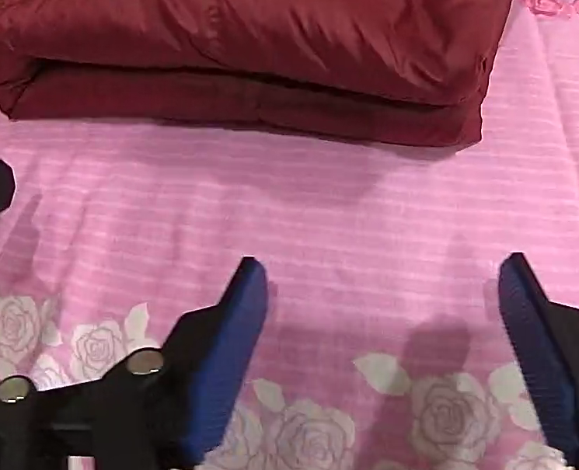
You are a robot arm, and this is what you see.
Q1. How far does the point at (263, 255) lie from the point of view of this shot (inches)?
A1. 6.6 inches

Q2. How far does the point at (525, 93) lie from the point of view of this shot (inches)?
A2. 7.1 inches

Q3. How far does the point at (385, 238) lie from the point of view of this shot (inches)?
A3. 6.4 inches

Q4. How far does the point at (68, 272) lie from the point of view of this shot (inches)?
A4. 6.9 inches

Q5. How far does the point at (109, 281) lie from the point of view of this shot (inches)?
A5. 6.7 inches

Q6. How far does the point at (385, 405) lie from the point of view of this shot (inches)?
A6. 5.4 inches

